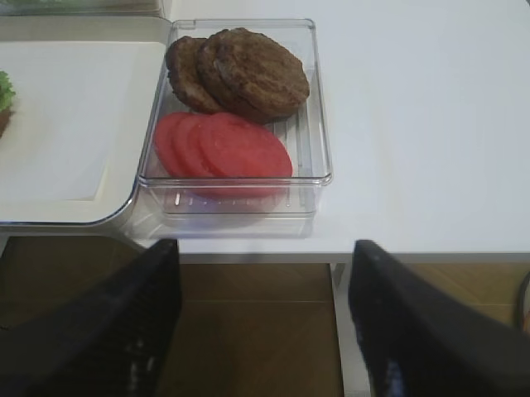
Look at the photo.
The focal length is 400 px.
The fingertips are 0.155 metres off the tabletop.
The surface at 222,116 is 0.035 metres above the tabletop.
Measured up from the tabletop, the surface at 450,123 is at 0.000 metres.
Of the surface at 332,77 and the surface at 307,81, the surface at 332,77 is lower.
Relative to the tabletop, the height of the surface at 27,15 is 0.022 metres.
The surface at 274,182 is 0.047 metres above the tabletop.
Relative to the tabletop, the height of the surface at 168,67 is 0.052 metres.
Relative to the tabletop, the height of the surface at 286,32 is 0.042 metres.
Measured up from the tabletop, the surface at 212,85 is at 0.048 metres.
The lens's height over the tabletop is 0.269 metres.
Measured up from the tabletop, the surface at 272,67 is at 0.039 metres.
